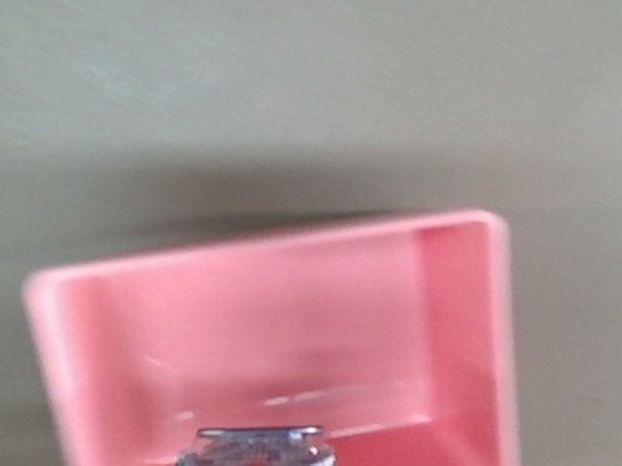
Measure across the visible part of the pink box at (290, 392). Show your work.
True span ≈ 15.2 cm
Edges: (59, 427), (512, 360)
Apparent span = sqrt((512 - 59)^2 + (427 - 360)^2) = 458 px
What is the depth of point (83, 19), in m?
0.26
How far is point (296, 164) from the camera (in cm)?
28.2
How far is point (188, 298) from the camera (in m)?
0.29
